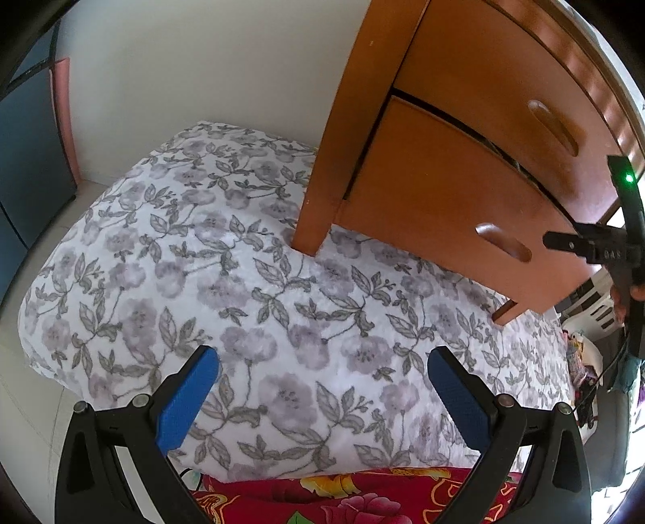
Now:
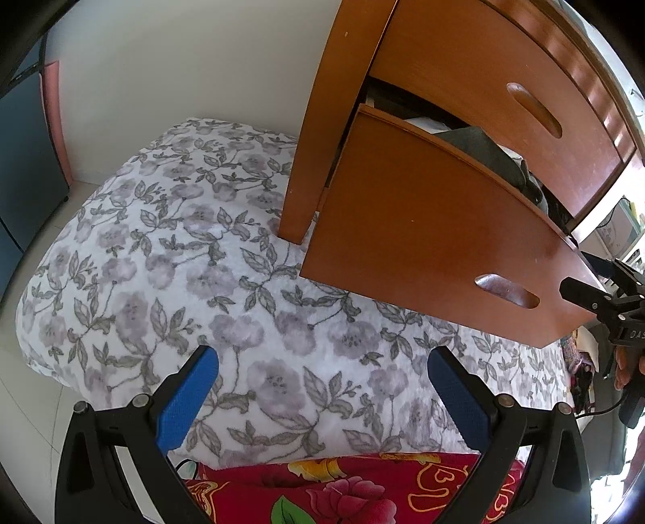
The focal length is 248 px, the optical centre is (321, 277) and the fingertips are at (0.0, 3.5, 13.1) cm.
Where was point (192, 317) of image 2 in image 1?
[203, 328]
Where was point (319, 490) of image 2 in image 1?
[333, 506]
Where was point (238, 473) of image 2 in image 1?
[247, 486]
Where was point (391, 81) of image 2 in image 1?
[413, 93]
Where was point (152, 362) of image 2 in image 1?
[160, 372]
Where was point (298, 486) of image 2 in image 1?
[310, 501]
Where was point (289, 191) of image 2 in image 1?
[306, 201]
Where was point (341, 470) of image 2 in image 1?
[355, 486]
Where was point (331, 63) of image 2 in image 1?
[356, 72]
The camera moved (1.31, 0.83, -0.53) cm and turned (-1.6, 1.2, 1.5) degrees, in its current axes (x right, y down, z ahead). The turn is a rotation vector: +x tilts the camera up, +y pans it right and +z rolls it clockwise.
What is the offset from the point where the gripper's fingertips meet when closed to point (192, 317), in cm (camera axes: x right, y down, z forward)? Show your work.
Match in image 1: (203, 328)
Lens distortion: too large to triangulate
Depth ≈ 28.4 cm
Right of the camera ≈ -16.5 cm
Down from the camera ≈ 5.2 cm
From the fingertips = (right, down, depth) - fingertips = (-16.5, 5.2, 28.4) - (0.0, 3.5, 13.1) = (-16.5, 1.7, 15.3) cm
If I closed now, would that point be between the fingertips? no
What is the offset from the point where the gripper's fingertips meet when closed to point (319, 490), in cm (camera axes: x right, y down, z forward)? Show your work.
Match in image 1: (333, 506)
Lens distortion: too large to triangulate
Depth ≈ 13.9 cm
Right of the camera ≈ -0.2 cm
Down from the camera ≈ 16.5 cm
From the fingertips = (right, down, depth) - fingertips = (-0.2, 16.5, 13.9) - (0.0, 3.5, 13.1) = (-0.2, 13.0, 0.8) cm
If I closed now, would that point be between the fingertips? no
